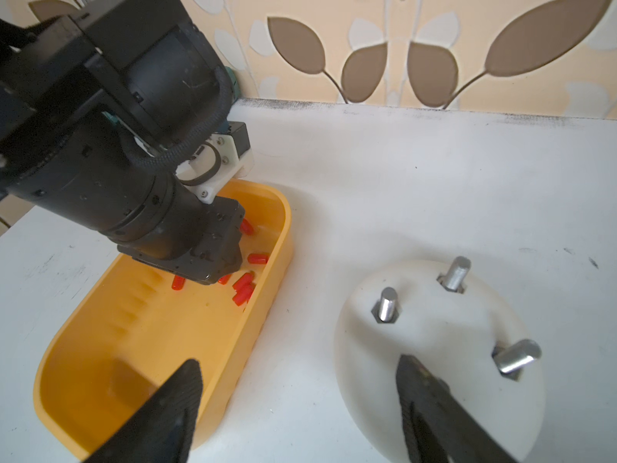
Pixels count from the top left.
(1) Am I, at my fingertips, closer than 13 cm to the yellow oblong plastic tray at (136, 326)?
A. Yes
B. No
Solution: B. No
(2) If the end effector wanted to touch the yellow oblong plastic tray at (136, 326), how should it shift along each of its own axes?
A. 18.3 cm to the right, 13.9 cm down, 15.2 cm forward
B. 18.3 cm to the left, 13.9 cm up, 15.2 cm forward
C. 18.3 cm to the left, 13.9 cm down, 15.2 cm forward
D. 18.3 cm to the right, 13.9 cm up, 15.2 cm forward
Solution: C. 18.3 cm to the left, 13.9 cm down, 15.2 cm forward
